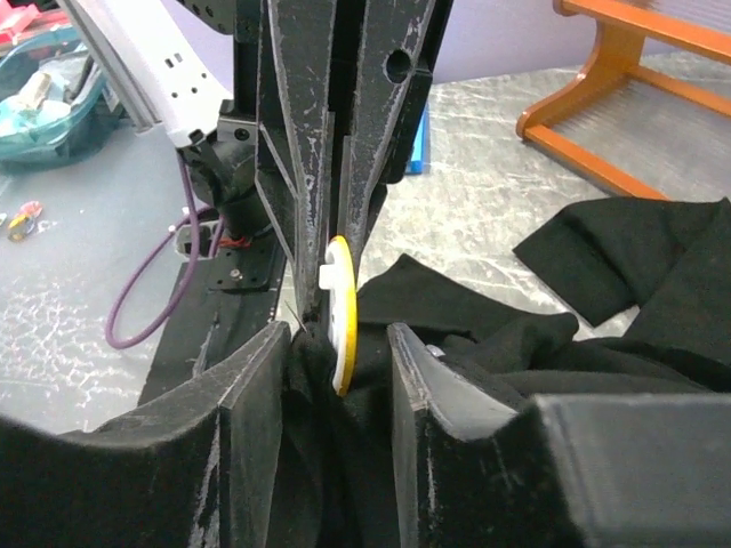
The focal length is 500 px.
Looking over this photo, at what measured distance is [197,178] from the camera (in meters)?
0.49

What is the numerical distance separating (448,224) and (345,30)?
41.1 cm

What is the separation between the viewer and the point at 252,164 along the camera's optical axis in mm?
495

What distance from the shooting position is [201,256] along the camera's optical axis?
583mm

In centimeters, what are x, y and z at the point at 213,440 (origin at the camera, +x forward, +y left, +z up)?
(7.5, 2.3, -2.5)

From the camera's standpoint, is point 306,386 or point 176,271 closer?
point 306,386

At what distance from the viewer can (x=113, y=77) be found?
724 mm

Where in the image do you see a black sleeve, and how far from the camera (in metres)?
(664, 263), 0.436 metres

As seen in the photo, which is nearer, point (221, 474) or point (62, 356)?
point (221, 474)

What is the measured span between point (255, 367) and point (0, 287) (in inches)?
26.67

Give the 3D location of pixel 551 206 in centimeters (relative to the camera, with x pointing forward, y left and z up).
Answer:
(53.3, -19.8, 7.3)

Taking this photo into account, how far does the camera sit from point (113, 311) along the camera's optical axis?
1.801 ft

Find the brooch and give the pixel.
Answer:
(344, 314)

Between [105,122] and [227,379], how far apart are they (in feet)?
2.77

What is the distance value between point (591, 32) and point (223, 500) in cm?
76.4

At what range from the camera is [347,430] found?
134 mm

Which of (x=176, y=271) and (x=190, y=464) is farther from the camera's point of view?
(x=176, y=271)

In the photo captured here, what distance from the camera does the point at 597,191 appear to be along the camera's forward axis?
535 millimetres

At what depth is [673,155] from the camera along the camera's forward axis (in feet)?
1.78
